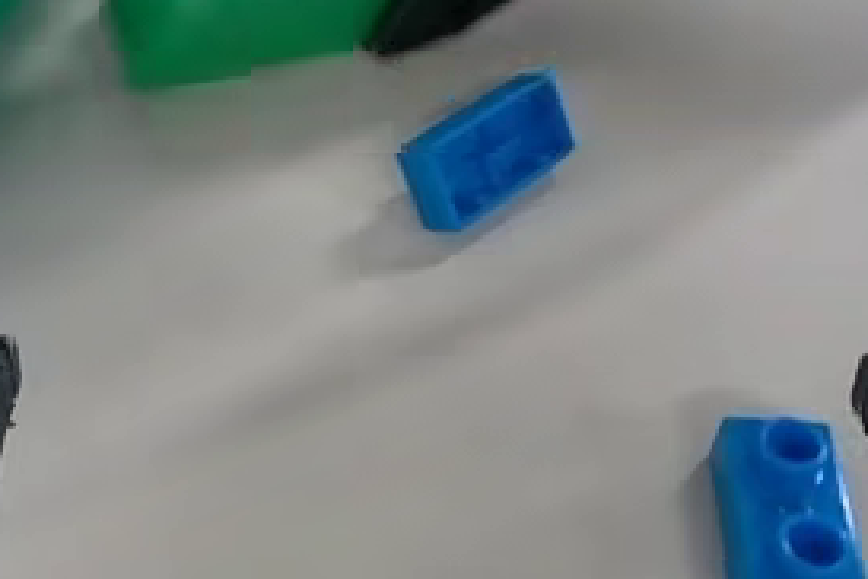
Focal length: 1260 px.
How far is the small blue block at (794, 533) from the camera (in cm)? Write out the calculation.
Real size ≈ 1.7 cm
Edges: (722, 543), (854, 525)
Size in the image = √((854 - 722)² + (543 - 525)²) = 133 px
Distance = focal length · real size / size in the image = 1260 · 1.7 / 133 = 16.1 cm
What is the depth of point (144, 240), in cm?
21.2
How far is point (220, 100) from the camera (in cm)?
23.9
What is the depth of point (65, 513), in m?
0.173
